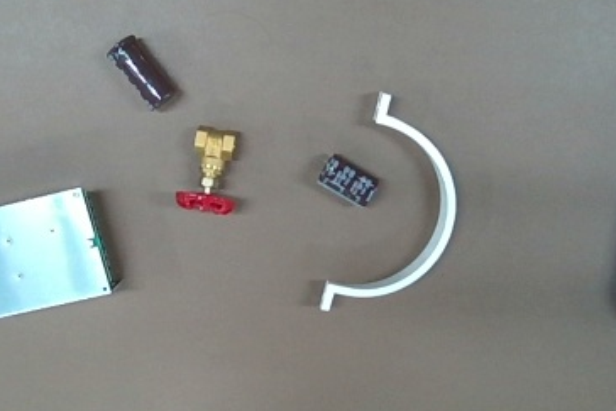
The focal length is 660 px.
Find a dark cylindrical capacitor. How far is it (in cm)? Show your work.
Position in the image: (131, 54)
Opposite edges: (120, 43), (167, 101)
Span in pixels = sqrt((167 - 120)**2 + (101 - 43)**2) = 75 px
Actual span ~ 6.2 cm
Distance = focal length * actual span / span in pixels = 660 * 6.2 / 75 = 54.6 cm
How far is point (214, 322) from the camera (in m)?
0.623
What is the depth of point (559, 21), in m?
0.553
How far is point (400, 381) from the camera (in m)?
0.624
